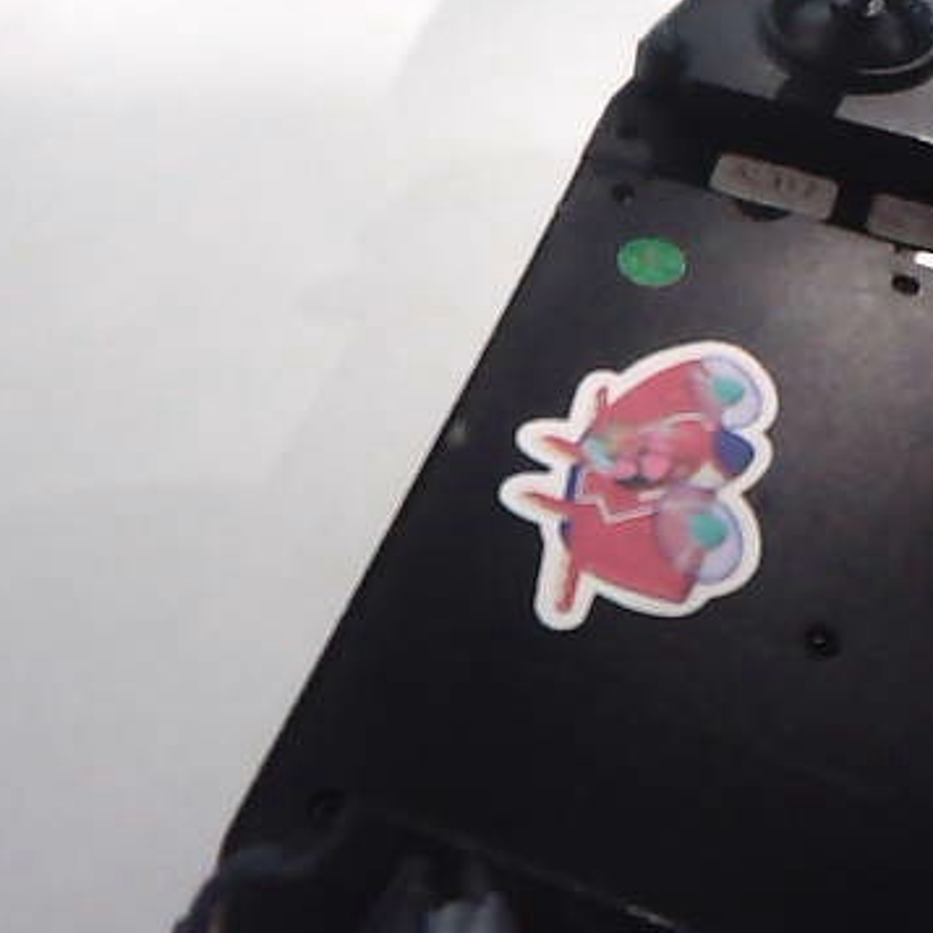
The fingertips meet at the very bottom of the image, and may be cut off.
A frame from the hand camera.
What's the along-axis gap between the gripper tips and the red-and-white sticker at (657, 450)? (in centimetres) Leave out the unit.
Answer: 7.2
Does the end effector have to travel left to line up with the red-and-white sticker at (657, 450)? Return a boolean.
Answer: false
